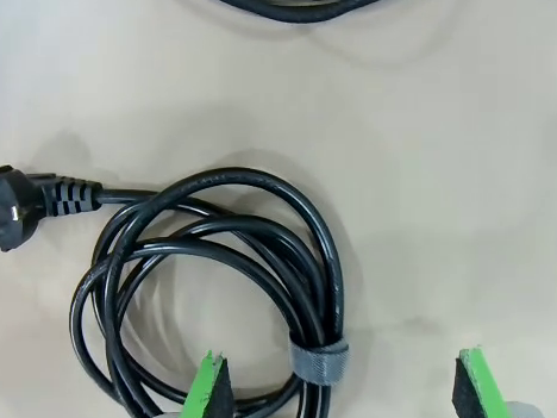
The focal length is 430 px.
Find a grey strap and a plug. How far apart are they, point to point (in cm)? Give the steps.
Grey strap: pixel (323, 363), depth ≈ 14.8 cm
Plug: pixel (6, 204), depth ≈ 13.4 cm
Offset across the image ≈ 14.0 cm
Depth offset = 14.8 − 13.4 = 1.4 cm
Total distance = √(offset across the image² + depth offset²) = √(14.0² + 1.4²) = 14.1 cm
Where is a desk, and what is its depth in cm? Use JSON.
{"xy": [536, 198], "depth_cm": 15.2}
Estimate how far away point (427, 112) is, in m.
0.147
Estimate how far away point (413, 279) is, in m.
0.162
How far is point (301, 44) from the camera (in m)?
0.143
